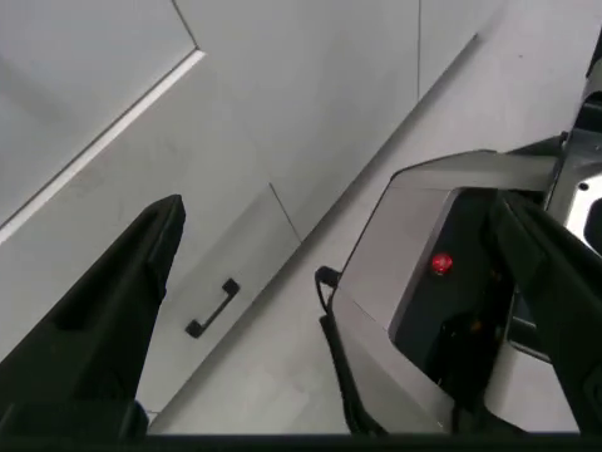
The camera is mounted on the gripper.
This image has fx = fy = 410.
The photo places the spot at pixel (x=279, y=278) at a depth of 79.8 centimetres.
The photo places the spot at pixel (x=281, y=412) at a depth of 70.3 centimetres.
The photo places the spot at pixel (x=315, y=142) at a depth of 63.4 centimetres.
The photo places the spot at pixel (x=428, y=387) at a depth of 48.6 centimetres.
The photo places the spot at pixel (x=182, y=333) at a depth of 60.4 centimetres.
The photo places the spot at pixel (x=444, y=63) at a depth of 85.6 centimetres.
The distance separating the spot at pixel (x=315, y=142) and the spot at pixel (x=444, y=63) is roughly 41.2 centimetres.
